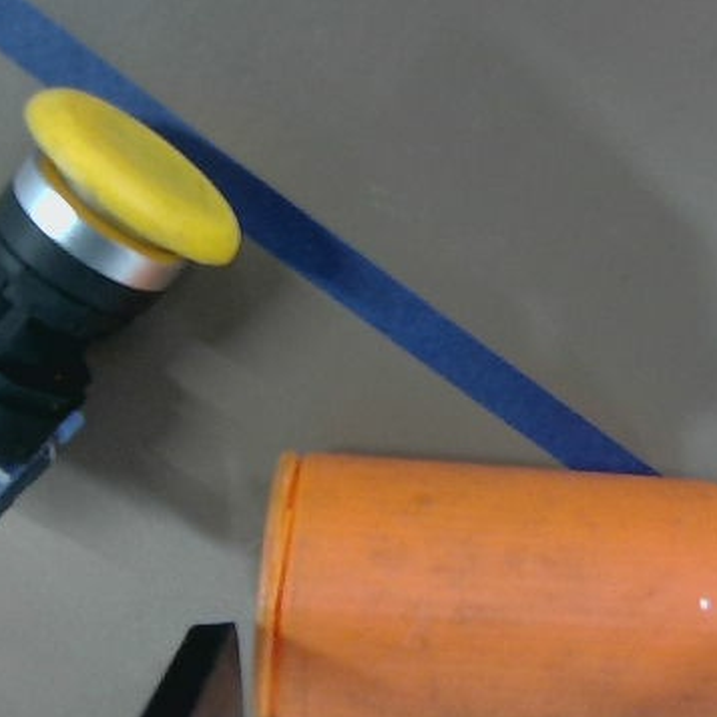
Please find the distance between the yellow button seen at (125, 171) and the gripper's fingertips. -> Roughly 10.1 cm.
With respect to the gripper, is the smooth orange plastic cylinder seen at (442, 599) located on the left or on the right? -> From what I can see, left.
